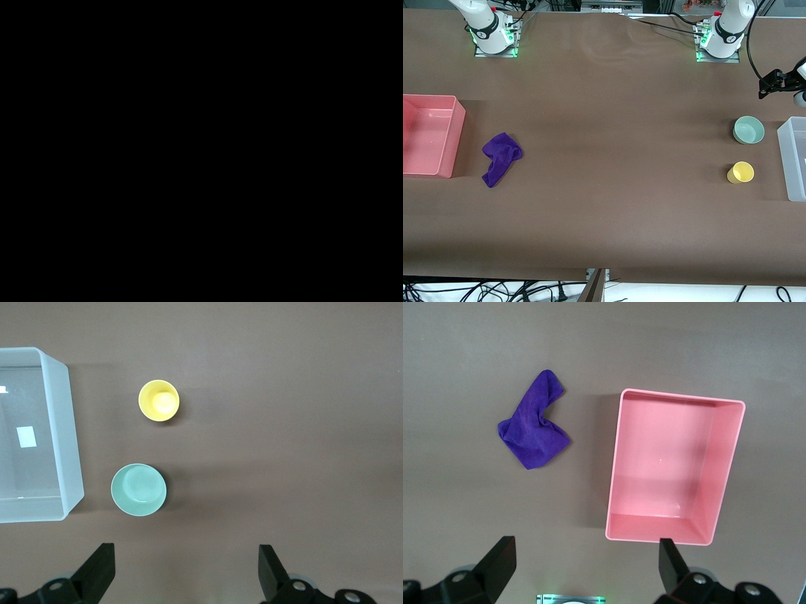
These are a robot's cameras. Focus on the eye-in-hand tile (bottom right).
Input: Does the gap between the lens and the surface at 608,548 exceed 30 cm? Answer yes or no.
Output: Yes.
Input: Estimate the camera's range to the empty pink bin at 654,535.
Output: Approximately 55.1 cm.
Input: What is the distance between the surface at 608,548 and the empty pink bin at 654,535, measured point to point?
Output: Approximately 16.2 cm.
Input: Distance of the surface at 577,341 from camera < 30 cm? Answer yes or no.
Output: No.
Input: Distance between the surface at 684,548 and the surface at 733,390 please
Output: Approximately 42.4 cm.
Input: i need the depth for the surface at 684,548
Output: Approximately 66.3 cm.
Input: Please compute the straight-line distance between the surface at 577,341 and the surface at 791,312.
Output: Approximately 45.4 cm.
